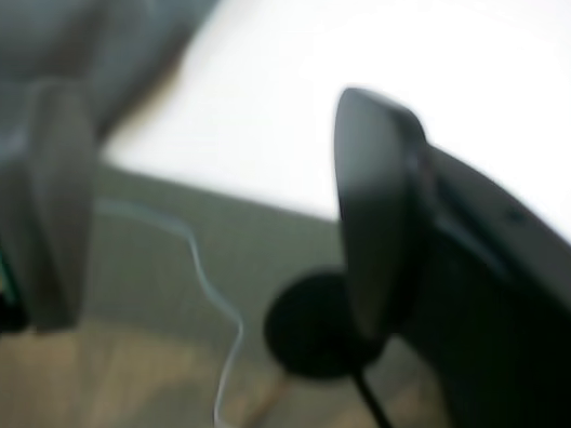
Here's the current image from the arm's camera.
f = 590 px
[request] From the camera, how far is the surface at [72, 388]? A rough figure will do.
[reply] 100 centimeters.
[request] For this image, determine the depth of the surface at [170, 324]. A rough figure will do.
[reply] 100 centimeters.
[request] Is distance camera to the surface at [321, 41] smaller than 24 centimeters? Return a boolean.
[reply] True
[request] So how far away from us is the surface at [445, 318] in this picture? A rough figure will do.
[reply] 9 centimeters.
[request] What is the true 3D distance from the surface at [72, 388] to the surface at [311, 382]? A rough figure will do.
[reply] 42 centimeters.
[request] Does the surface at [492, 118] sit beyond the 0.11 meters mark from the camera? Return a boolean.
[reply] True
